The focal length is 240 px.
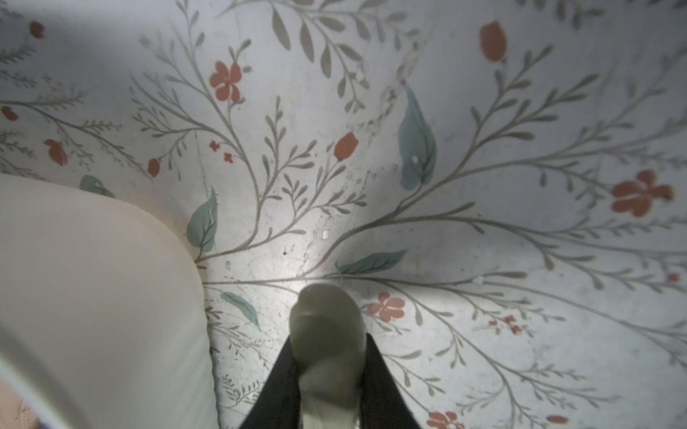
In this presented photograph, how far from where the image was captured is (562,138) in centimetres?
7.3

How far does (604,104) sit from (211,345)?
7.66 inches

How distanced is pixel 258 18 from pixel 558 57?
0.292ft

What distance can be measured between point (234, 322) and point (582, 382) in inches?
6.37

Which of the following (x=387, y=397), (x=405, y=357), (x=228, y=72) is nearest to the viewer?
(x=387, y=397)

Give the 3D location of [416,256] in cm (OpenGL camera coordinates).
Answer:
(3.3, -1.7, -9.5)

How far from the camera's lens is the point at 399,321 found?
0.11 meters

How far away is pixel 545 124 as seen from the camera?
7.3 centimetres

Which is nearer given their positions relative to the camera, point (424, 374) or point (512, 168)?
point (512, 168)

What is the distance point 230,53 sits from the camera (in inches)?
3.26

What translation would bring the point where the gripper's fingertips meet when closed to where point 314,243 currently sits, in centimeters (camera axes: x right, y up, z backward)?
(-0.9, 3.7, -0.7)

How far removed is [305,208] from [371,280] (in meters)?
0.04

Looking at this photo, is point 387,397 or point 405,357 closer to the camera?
point 387,397

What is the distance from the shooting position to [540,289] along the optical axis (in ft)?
0.30

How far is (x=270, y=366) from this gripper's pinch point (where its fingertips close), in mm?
65

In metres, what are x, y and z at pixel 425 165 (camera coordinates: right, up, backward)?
(0.032, 0.014, -0.083)

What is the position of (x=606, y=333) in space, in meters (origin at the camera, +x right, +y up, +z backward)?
(0.105, -0.044, -0.092)

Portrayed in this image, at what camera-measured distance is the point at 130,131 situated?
101mm

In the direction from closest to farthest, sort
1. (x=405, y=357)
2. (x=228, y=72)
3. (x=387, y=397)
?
1. (x=387, y=397)
2. (x=228, y=72)
3. (x=405, y=357)

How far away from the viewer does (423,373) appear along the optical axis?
0.12 metres

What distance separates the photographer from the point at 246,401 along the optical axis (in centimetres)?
15.5

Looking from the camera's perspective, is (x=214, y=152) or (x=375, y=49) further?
(x=214, y=152)

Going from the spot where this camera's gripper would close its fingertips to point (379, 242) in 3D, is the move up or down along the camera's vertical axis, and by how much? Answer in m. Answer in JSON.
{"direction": "up", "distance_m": 0.039}

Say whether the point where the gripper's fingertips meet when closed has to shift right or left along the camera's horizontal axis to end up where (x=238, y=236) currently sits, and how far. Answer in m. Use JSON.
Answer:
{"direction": "left", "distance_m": 0.043}

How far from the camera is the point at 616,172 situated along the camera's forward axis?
0.240ft

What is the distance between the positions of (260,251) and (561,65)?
11.9cm

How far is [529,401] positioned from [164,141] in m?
0.19
